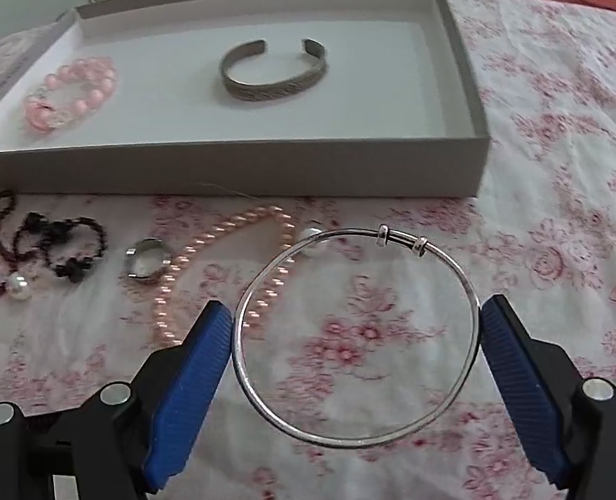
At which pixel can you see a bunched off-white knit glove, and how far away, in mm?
bunched off-white knit glove not visible
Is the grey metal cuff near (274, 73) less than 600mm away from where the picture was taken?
yes
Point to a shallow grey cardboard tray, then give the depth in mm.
(218, 171), 181mm
